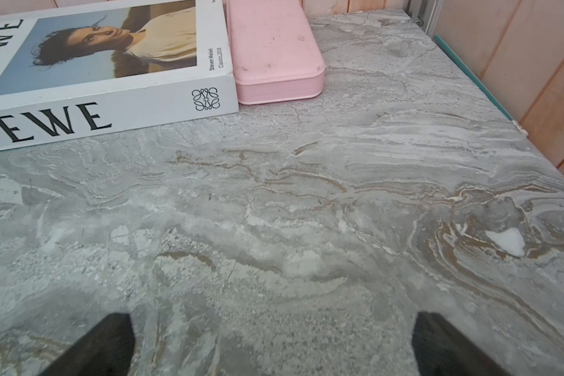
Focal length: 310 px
How far am I from the LOEWE book, measured at the fingertips? Use mm. Use a full sentence.
Answer:
The distance separating the LOEWE book from the fingertips is 286 mm.
What does the arm have to do, in the gripper's frame, to bring its fingertips to the pink case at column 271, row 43? Use mm. Use a full sentence.
Answer:
My fingers reach the pink case once I move 7 mm left, 42 mm up and 258 mm forward.
